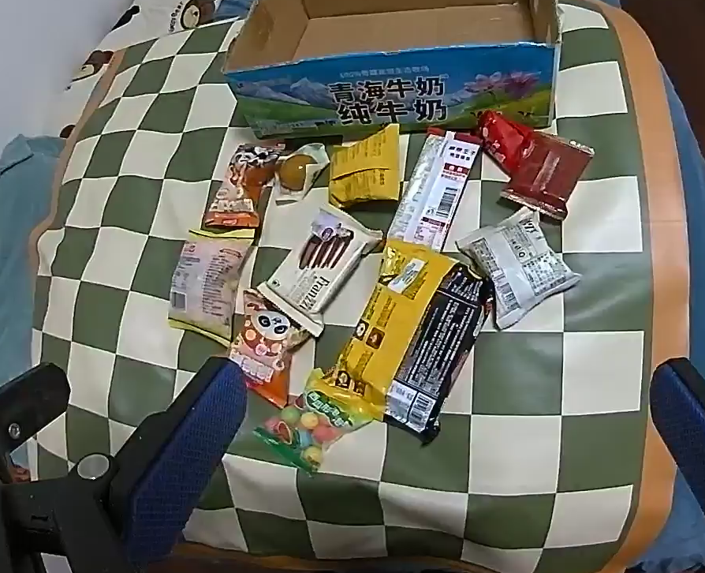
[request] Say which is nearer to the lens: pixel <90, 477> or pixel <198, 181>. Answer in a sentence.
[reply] Of the two, pixel <90, 477> and pixel <198, 181>, the one nearest the camera is pixel <90, 477>.
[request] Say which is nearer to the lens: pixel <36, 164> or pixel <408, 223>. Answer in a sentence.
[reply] Of the two, pixel <36, 164> and pixel <408, 223>, the one nearest the camera is pixel <408, 223>.
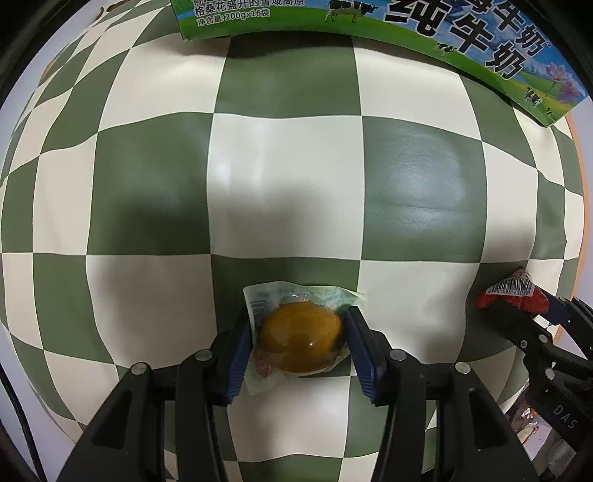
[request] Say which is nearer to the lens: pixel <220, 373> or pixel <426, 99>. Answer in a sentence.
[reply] Of the two, pixel <220, 373> and pixel <426, 99>, the one nearest the camera is pixel <220, 373>.
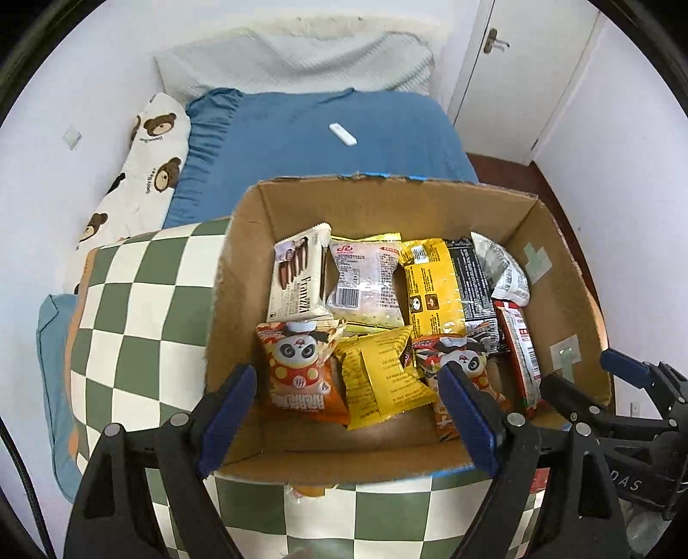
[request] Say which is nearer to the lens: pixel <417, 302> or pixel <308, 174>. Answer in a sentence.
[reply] Of the two, pixel <417, 302> and pixel <308, 174>, the one nearest the camera is pixel <417, 302>.
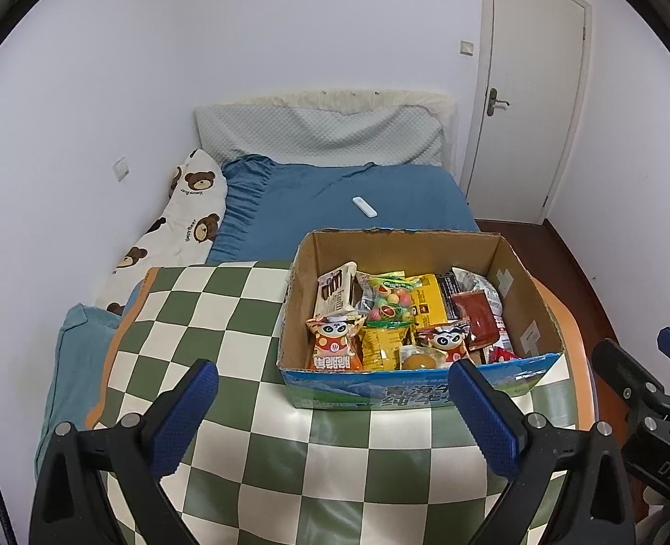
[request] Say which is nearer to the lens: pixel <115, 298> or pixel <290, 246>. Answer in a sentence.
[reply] Of the two, pixel <115, 298> and pixel <290, 246>, the one nearest the camera is pixel <115, 298>.
